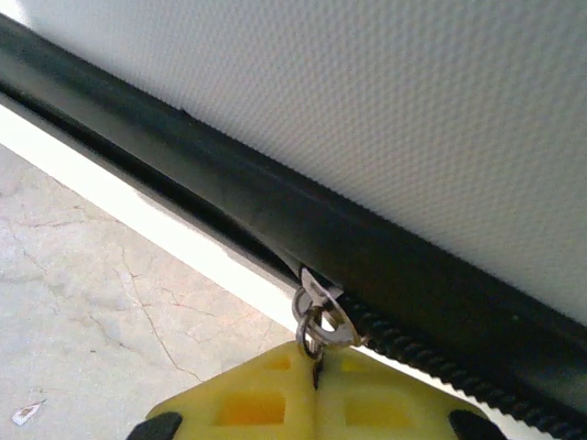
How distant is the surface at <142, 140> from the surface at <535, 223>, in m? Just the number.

0.070

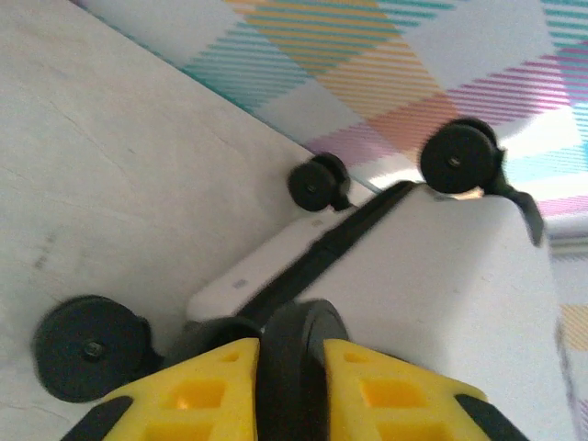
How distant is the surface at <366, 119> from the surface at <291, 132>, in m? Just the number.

0.087

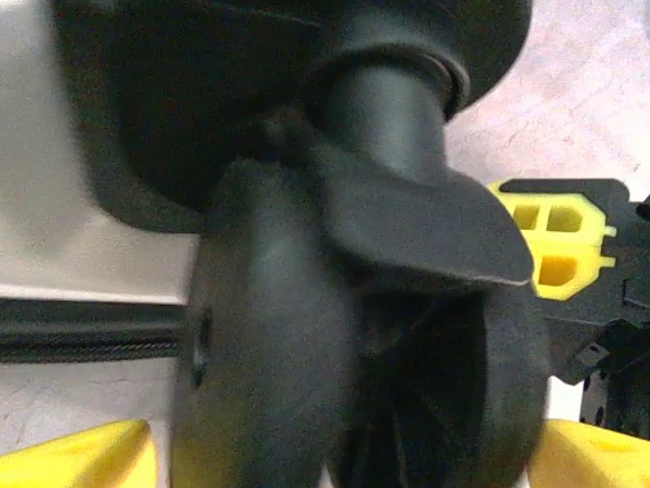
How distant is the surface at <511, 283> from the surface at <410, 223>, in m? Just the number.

0.017

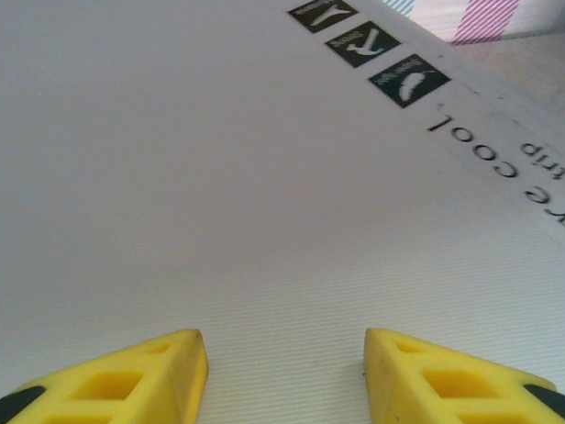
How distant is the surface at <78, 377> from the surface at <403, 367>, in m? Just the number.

0.061

